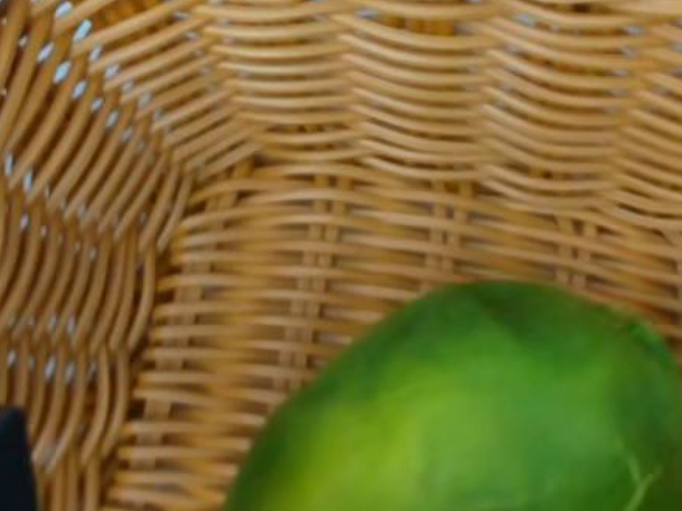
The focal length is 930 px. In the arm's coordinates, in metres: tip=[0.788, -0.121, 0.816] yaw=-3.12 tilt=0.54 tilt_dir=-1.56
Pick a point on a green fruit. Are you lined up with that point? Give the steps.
Green fruit: at (479, 435)
Where the gripper would land: (386, 443)
Gap right in the picture ≈ 0.012 m
Gap up in the picture ≈ 0.001 m
Picture right, in the arm's axes = (cos(yaw), sin(yaw)) = (cos(-3.12), sin(-3.12)) = (-1.000, -0.022)
Picture up, in the arm's axes = (-sin(yaw), cos(yaw)) = (0.022, -1.000)
Move = gap right × picture right + gap up × picture up = 0.012 × (-1.000, -0.022) + 0.001 × (0.022, -1.000) = (-0.012, -0.001) m
New position = tip + move = (0.788, -0.121) + (-0.012, -0.001) = (0.776, -0.122) m
Distance to move = √((-0.012)² + (-0.001)²) = 0.012 m
Lined up (within 0.02 m)? 0.012 < 0.02, so yes
